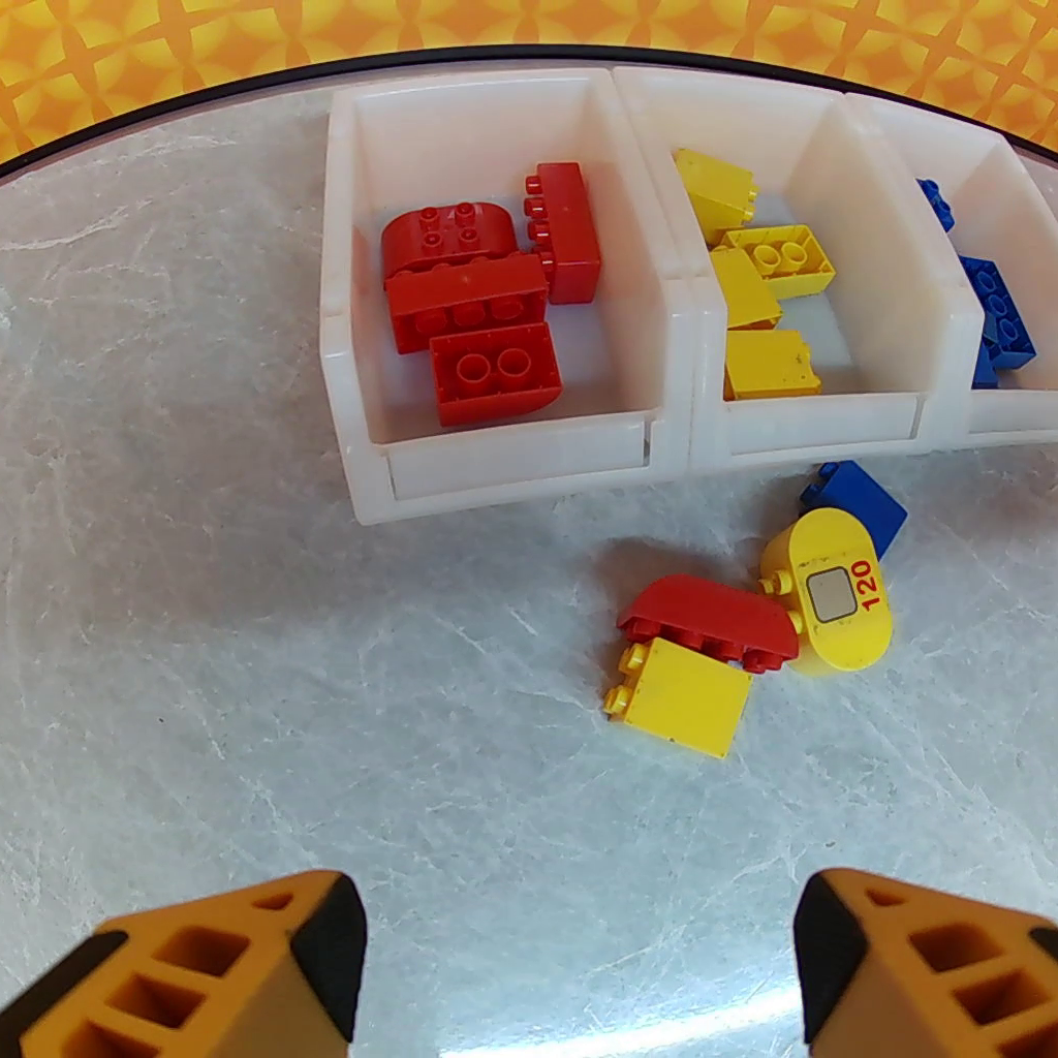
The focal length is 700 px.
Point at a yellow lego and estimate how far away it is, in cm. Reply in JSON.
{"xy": [683, 695], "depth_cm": 23.1}
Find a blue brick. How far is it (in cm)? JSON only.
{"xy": [843, 487], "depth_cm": 27.4}
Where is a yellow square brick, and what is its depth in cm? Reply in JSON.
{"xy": [766, 362], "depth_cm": 26.3}
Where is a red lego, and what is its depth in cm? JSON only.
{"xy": [563, 237], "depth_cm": 26.9}
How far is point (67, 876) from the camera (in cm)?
21.4
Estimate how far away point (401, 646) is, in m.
0.257
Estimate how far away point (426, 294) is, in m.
0.257
